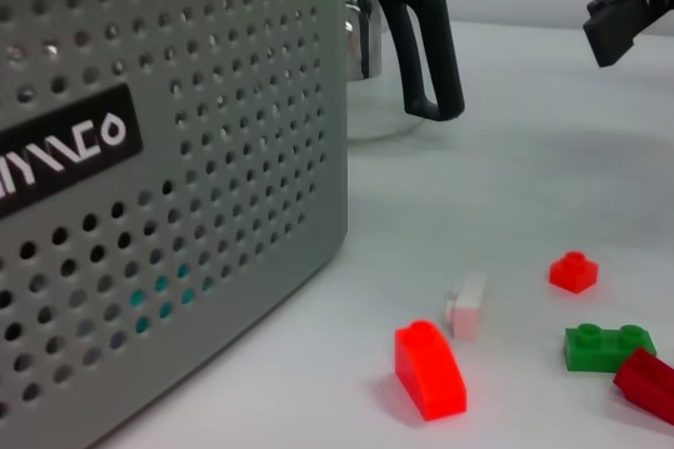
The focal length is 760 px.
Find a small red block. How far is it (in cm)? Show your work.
Location: (573, 272)
Edges: (555, 263), (595, 280)
Apparent size = √((595 − 555)² + (280 − 263)²) = 43 px
Actual size ≈ 1.9 cm
Distance from the camera = focal length × actual size / apparent size = 760 × 1.9 / 43 = 33.6 cm
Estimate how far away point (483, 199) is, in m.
0.438
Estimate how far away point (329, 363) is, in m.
0.298
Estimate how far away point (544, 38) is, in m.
0.818
